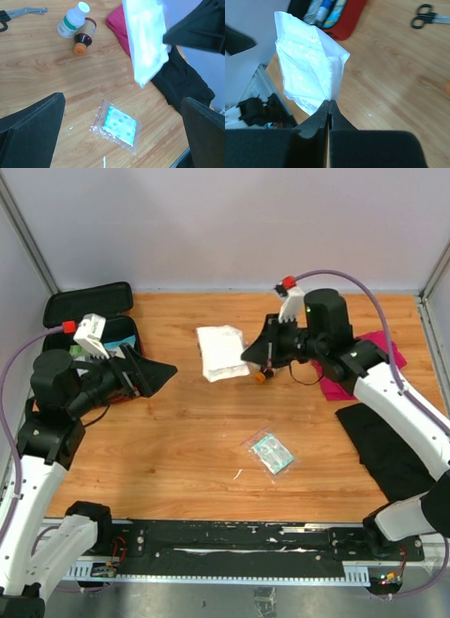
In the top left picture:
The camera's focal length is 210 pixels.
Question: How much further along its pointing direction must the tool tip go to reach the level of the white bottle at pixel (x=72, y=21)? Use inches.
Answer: Estimated 12.0 inches.

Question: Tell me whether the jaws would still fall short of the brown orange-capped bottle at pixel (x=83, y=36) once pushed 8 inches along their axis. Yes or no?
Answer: Yes.

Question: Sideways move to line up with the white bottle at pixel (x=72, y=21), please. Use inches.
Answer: Roughly 4.6 inches left for the white bottle at pixel (x=72, y=21).

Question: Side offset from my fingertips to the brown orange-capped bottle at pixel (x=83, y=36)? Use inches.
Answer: Around 3.9 inches left.

